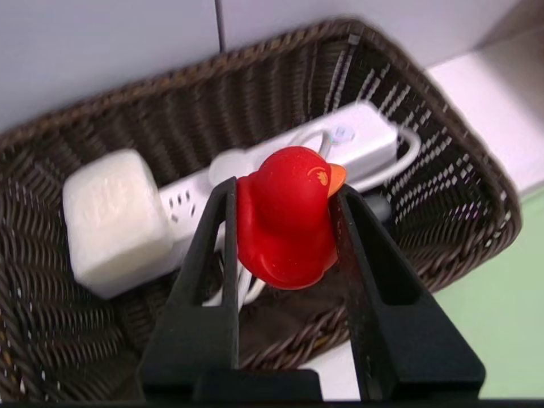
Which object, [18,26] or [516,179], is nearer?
[18,26]

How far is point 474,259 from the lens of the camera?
20.9 centimetres

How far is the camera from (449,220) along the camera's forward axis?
0.803 feet

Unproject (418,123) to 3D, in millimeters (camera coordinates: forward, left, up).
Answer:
(260, -102, 56)

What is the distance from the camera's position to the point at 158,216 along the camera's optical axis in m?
0.23

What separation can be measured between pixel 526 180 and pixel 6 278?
16.11 inches

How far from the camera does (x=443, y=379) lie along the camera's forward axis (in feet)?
0.21

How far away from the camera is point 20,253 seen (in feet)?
0.68

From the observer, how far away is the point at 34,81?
0.21 m

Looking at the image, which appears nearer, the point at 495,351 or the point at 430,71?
the point at 495,351

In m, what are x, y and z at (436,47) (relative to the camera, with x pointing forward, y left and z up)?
(0.374, -0.165, 0.157)

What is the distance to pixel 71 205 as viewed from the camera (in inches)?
9.05

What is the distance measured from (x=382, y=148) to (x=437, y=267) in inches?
3.39

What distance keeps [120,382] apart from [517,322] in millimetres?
286

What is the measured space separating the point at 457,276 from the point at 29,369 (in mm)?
227

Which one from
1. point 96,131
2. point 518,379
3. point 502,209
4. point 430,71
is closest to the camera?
point 502,209

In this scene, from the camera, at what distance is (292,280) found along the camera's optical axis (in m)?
0.12

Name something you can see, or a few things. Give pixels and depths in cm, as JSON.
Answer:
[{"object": "soap bar", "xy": [114, 218], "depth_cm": 22.1}, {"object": "red duck", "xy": [285, 218], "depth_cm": 11.5}]
